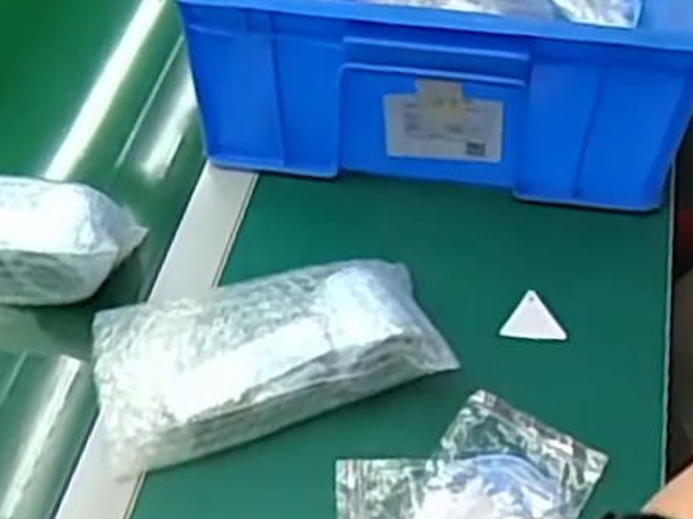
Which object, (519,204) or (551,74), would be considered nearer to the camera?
(551,74)

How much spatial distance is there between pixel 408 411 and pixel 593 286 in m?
0.17

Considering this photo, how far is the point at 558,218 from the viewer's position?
0.71 metres

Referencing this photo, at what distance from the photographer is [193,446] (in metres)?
0.59

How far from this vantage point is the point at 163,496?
1.890 ft

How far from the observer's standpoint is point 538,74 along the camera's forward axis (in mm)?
620

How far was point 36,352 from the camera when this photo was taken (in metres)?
0.71

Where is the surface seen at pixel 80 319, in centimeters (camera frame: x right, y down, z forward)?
(-18.4, 4.1, 68.8)

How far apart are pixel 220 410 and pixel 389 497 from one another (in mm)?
109

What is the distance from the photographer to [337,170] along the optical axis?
71.8cm

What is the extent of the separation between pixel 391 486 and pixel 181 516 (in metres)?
0.12

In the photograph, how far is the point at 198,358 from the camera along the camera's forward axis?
0.59 meters

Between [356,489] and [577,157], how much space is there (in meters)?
0.27

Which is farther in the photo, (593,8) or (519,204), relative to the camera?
(593,8)

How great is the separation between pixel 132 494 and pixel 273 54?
28.5cm

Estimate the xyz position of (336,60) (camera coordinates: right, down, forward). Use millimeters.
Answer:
(-6, -126, 626)

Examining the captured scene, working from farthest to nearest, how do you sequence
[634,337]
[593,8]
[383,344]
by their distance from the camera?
[593,8] > [634,337] > [383,344]

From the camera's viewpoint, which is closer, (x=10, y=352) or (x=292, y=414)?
(x=292, y=414)

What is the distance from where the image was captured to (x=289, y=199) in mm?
713

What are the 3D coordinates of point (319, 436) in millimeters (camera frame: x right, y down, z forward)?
(-17, 107, 605)

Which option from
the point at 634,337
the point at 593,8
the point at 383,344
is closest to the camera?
the point at 383,344

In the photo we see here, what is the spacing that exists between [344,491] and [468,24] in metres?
0.28

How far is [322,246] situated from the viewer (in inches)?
27.09
